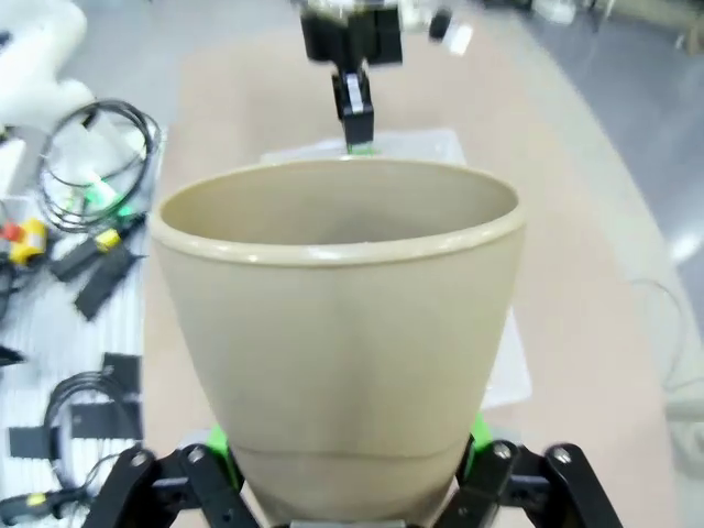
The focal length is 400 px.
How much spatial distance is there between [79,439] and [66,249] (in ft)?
1.173

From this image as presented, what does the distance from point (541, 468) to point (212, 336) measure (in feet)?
0.299

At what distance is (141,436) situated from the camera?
501mm

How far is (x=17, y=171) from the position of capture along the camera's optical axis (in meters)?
0.732

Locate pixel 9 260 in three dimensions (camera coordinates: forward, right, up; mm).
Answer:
(607, -718, 34)

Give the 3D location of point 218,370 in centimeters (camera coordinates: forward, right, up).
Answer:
(7.5, -2.7, -1.9)

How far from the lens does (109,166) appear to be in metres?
0.625

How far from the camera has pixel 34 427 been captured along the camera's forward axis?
1.663ft

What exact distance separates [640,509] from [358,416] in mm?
470

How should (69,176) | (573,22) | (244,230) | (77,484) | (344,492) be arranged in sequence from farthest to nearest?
(573,22)
(69,176)
(77,484)
(244,230)
(344,492)

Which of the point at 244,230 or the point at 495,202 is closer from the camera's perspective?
the point at 495,202

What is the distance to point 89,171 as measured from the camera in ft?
1.961

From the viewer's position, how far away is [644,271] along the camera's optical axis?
1330 millimetres

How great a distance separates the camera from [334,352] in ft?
0.211

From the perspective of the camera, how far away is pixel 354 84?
1.039ft

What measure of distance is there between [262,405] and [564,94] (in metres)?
2.262

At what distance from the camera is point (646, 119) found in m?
1.680

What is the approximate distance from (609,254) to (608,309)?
0.077 meters

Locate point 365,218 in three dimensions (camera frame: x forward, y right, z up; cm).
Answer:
(13.3, 0.4, 1.9)

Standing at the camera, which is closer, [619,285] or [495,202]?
[495,202]

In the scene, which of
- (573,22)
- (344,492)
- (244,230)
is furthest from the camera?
(573,22)

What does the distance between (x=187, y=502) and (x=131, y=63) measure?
2.901 meters
